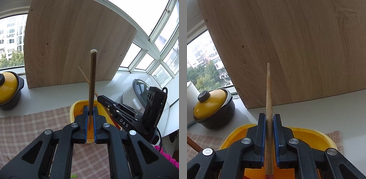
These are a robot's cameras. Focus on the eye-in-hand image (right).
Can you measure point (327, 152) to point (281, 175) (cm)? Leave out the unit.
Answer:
19.4
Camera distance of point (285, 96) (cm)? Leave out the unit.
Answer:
37.5
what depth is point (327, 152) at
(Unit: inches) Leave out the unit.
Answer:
2.7
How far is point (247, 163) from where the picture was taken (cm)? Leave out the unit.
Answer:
6.6
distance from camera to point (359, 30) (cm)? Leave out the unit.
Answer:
22.7
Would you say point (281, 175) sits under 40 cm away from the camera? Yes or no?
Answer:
yes
